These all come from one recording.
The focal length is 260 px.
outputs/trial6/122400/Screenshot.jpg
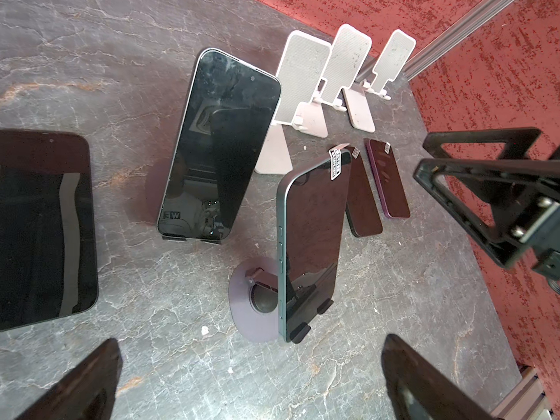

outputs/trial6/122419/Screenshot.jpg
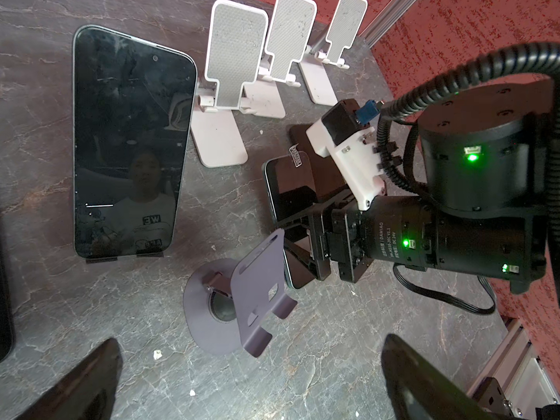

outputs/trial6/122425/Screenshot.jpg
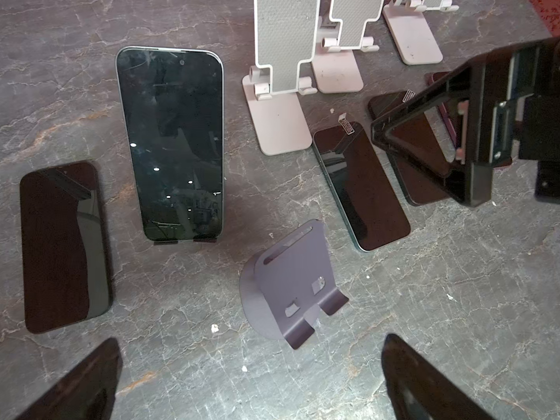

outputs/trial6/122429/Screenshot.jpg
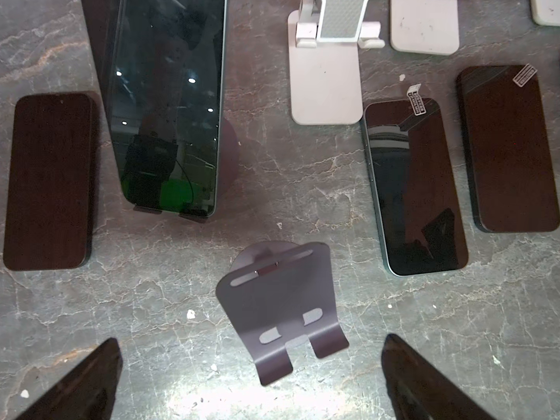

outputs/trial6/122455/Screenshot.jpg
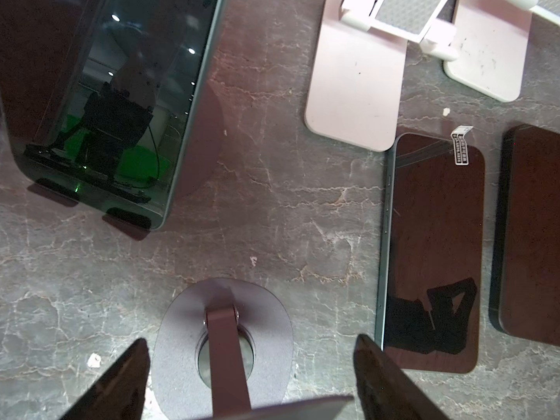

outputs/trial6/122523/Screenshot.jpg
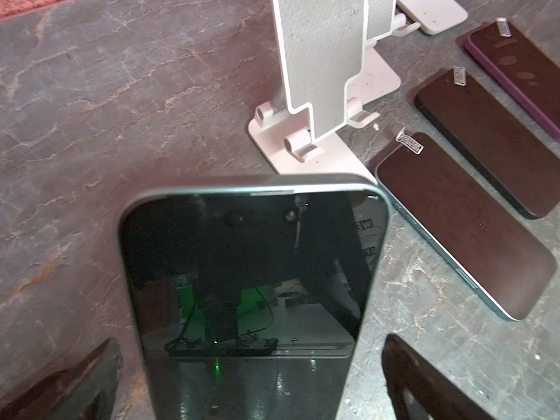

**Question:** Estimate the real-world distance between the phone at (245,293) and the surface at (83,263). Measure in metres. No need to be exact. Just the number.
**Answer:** 0.17

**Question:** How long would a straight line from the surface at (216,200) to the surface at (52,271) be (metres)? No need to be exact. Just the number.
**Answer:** 0.19

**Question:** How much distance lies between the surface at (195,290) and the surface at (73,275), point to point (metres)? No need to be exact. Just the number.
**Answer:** 0.16

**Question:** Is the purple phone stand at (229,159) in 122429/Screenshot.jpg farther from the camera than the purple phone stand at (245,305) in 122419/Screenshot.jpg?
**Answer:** Yes

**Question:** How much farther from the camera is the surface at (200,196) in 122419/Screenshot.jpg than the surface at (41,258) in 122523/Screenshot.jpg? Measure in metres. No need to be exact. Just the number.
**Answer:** 0.12

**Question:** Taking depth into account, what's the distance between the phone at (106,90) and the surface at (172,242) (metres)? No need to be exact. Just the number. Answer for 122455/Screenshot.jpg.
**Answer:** 0.09

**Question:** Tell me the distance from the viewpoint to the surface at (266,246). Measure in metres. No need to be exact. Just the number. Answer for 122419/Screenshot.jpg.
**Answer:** 0.19

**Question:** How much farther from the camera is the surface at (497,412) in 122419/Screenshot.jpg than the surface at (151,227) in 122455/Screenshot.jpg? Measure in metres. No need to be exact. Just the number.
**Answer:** 0.33

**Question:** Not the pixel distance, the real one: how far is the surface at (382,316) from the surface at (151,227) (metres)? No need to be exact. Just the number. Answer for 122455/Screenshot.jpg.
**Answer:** 0.15

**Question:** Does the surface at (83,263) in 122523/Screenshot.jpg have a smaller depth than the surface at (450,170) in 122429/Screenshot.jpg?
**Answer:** Yes

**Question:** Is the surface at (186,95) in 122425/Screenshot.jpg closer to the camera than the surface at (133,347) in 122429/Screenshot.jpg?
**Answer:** Yes

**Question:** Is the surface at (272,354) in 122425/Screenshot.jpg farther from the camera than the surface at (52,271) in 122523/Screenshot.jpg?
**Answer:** Yes

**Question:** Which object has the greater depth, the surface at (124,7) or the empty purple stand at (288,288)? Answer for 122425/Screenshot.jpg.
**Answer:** surface at (124,7)

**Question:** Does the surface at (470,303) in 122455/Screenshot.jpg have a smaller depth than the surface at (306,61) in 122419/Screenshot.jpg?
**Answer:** Yes

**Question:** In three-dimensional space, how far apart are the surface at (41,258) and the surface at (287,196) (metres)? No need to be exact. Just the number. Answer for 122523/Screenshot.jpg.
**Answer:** 0.20

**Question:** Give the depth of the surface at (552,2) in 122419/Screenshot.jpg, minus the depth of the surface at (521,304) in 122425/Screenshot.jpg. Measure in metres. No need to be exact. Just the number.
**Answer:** 0.19

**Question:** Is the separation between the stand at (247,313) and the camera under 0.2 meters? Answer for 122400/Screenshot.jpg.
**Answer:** No

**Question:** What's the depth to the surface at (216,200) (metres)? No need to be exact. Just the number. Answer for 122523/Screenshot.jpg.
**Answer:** 0.06

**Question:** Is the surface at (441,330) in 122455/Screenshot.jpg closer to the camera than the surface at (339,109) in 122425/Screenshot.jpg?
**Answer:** Yes

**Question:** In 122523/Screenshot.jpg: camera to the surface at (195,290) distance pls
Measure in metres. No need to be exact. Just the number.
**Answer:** 0.07

